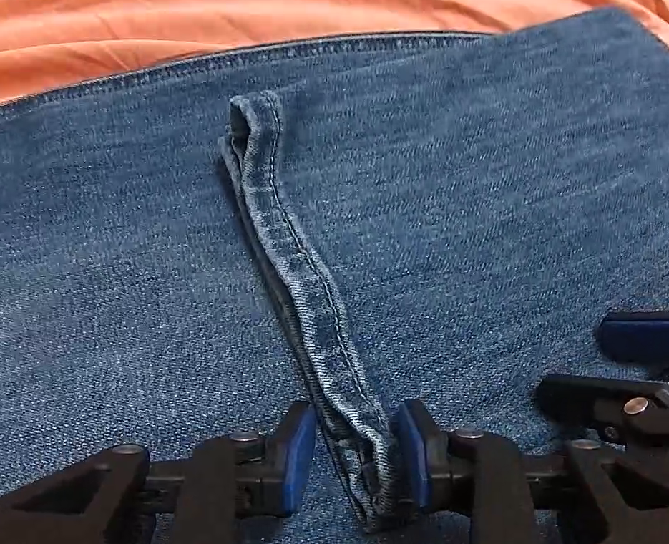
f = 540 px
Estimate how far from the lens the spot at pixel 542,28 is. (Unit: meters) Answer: 0.27 meters.
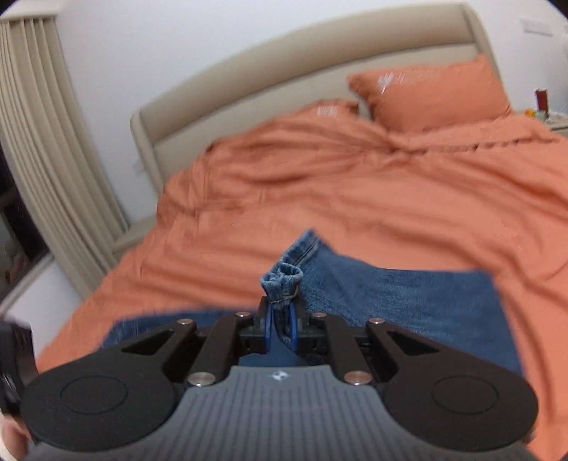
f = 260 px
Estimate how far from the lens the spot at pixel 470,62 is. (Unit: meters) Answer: 0.77 meters.
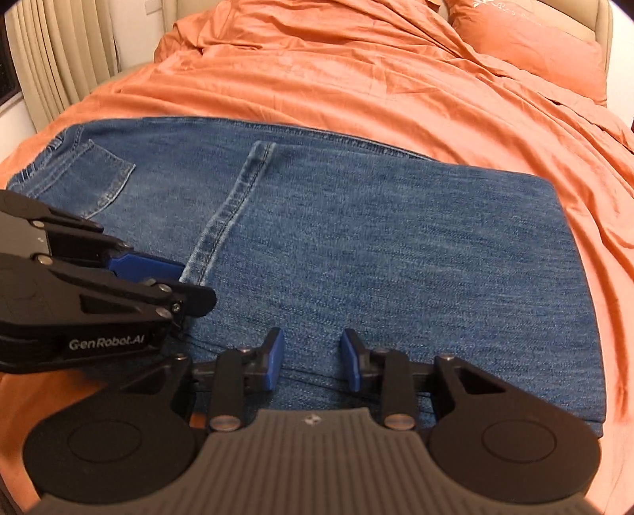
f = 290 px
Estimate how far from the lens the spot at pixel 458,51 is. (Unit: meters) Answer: 0.55 meters.
